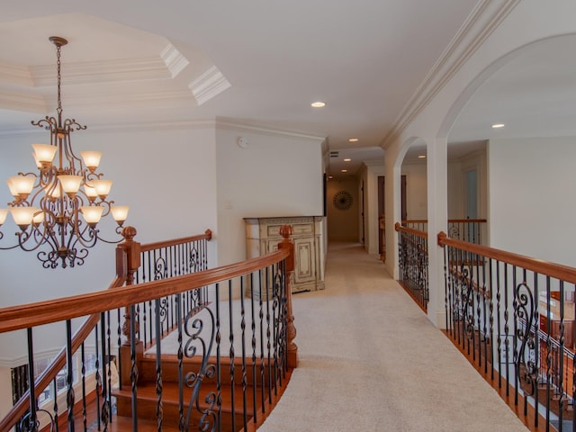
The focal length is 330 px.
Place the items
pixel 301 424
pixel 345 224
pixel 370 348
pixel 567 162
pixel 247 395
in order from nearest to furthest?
pixel 301 424 < pixel 247 395 < pixel 370 348 < pixel 567 162 < pixel 345 224

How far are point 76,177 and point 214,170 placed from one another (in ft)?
6.50

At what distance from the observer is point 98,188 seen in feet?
9.82

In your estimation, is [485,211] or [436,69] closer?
[436,69]

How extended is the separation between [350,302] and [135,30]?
3741 mm

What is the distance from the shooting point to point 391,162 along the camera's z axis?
19.2 ft

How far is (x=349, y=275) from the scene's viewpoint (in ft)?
19.5

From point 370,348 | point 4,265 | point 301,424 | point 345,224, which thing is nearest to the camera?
point 301,424

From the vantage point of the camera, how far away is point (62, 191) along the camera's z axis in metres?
3.07

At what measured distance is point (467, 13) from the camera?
7.09ft

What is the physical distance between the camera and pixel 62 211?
306cm

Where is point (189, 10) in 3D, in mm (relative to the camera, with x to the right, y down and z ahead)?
(-618, -1289, 2080)

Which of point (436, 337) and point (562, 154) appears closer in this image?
point (436, 337)

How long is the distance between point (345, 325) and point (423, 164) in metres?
6.51

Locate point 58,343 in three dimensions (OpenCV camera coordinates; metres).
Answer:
(-3.43, 1.91, 4.96)

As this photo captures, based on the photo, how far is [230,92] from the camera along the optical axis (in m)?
3.48

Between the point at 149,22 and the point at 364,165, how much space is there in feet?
25.6

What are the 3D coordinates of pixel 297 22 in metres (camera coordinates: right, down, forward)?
(0.06, -1.30, 2.24)

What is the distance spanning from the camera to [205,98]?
3713 mm

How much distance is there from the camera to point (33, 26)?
9.30 ft

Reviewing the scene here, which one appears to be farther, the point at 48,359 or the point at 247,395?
the point at 48,359

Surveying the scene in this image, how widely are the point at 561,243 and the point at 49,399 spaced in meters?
9.25

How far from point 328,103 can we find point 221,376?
3062 mm
